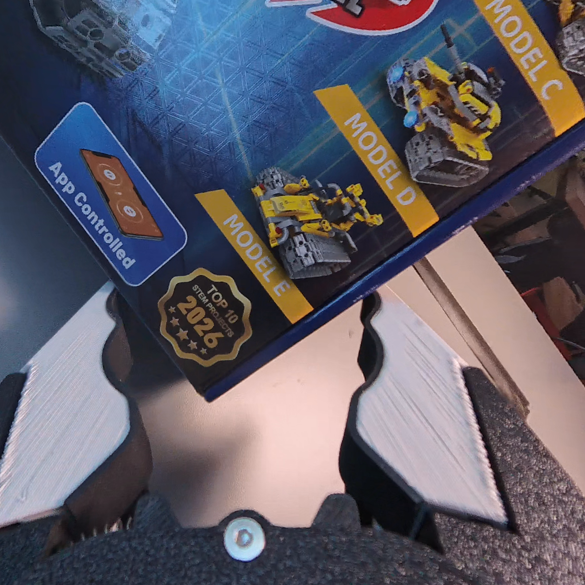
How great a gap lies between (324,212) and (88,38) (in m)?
0.084

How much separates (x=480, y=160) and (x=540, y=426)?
1.119 ft

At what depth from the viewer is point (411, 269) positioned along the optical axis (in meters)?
0.319

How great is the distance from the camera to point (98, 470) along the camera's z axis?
2.31 inches

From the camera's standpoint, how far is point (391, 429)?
0.074 metres

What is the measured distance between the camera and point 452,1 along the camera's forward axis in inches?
3.89

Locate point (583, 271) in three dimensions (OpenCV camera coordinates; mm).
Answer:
(1213, -78, 1701)

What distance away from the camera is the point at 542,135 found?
0.103m

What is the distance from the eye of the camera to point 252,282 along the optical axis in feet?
0.351

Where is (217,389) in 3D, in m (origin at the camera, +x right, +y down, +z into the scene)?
(-0.025, 0.032, 0.112)

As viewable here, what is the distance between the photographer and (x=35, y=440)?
6.2 cm

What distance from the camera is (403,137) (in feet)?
0.335

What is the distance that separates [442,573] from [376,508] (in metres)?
0.022

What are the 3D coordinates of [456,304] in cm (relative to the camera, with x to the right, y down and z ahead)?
(14.3, 1.3, 34.5)

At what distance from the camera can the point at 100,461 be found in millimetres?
60

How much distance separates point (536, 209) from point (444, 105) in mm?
1965

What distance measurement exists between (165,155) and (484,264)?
1.351ft
